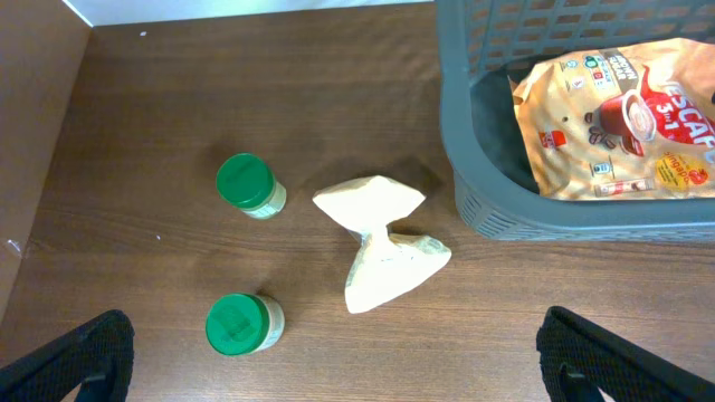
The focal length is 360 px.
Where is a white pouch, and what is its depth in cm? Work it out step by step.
Pixel: (369, 201)
Opposite edges: (366, 177), (403, 293)
Span in the image = sqrt((403 - 366)**2 + (293 - 177)**2) = 122 px
Actual span ~ 14.6 cm
Distance = focal length * actual span / span in the image = 360 * 14.6 / 122 = 43.1 cm
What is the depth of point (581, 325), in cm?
8.3
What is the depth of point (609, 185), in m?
0.369
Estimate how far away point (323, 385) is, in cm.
44.2
